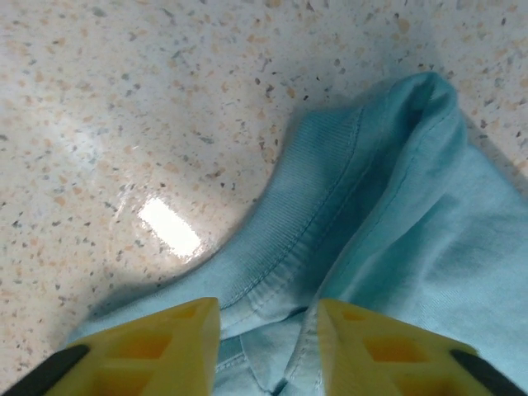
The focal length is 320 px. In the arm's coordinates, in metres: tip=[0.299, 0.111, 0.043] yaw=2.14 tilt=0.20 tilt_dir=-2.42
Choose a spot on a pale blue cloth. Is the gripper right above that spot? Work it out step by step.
Pale blue cloth: at (384, 214)
Where the gripper would land: (270, 275)
Offset right in the image: about 0.035 m
Offset up in the image: about 0.026 m
Image right, in the arm's axes = (cos(yaw), sin(yaw)) = (cos(2.14), sin(2.14)) = (-0.539, 0.842)
Image up, in the arm's axes = (-sin(yaw), cos(yaw)) = (-0.842, -0.539)
Move = offset right * image right + offset up * image up = 0.035 * (-0.539, 0.842) + 0.026 * (-0.842, -0.539) = (-0.041, 0.015) m
New position = tip + move = (0.299, 0.111) + (-0.041, 0.015) = (0.258, 0.126) m
Length of the move = sqrt((-0.041)^2 + 0.015^2) = 0.044 m
Lined up (within 0.02 m)? 0.044 >= 0.02, so no
